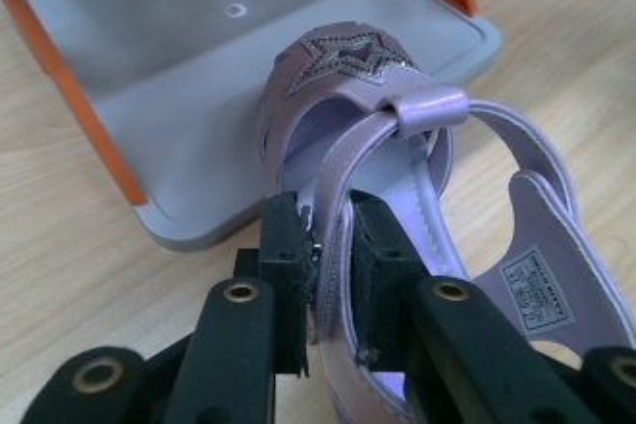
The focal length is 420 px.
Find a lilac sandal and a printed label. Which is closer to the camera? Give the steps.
Lilac sandal: pixel (361, 139), depth ≈ 9.1 cm
Printed label: pixel (534, 288), depth ≈ 11.9 cm
Compare the depths: 9.1 < 11.9
Closer to the camera: lilac sandal
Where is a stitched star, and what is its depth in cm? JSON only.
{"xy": [357, 54], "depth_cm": 12.8}
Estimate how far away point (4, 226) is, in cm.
19.7
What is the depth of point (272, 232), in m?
0.086
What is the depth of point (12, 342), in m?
0.170
